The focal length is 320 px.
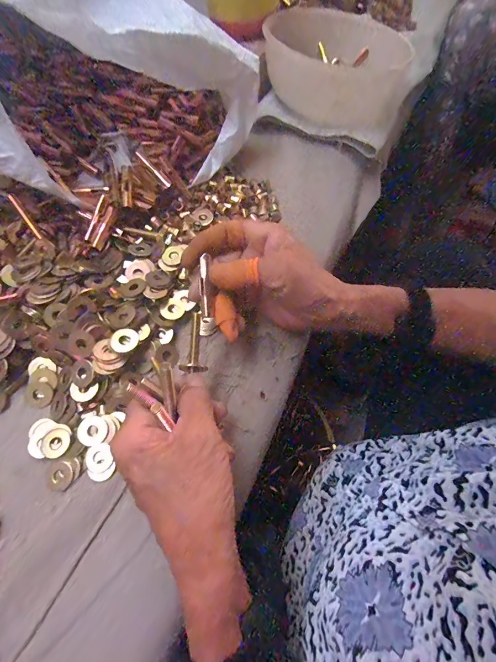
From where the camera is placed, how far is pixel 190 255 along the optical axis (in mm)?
240

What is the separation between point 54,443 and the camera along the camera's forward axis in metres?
0.235

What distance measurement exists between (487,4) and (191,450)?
69.5cm

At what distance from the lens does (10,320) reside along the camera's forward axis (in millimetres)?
248

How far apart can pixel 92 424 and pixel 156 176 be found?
236mm

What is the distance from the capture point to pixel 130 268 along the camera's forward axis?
0.926 ft

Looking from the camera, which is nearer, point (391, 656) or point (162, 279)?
point (391, 656)

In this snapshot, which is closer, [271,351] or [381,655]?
[381,655]

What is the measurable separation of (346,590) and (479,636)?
8.7cm

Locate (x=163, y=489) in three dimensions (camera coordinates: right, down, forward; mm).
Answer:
(-46, 86, 172)

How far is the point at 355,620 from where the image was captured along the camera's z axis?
0.614 feet

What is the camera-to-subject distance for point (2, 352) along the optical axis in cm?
24.7

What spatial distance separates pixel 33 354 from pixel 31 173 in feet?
0.482

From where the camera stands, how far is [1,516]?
0.730 ft

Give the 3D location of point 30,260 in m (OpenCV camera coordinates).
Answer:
(-0.179, -0.058, 0.260)

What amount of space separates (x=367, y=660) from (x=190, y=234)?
1.048 feet

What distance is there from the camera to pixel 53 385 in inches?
10.15

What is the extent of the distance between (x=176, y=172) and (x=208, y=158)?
0.118 ft

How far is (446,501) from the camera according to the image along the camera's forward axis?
21.5 centimetres

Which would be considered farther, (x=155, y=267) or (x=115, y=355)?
(x=155, y=267)

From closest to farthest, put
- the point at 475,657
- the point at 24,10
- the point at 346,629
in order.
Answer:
the point at 475,657
the point at 346,629
the point at 24,10

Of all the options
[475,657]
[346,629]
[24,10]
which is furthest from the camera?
[24,10]

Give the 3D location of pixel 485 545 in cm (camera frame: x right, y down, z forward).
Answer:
(12.2, 11.0, 16.3)
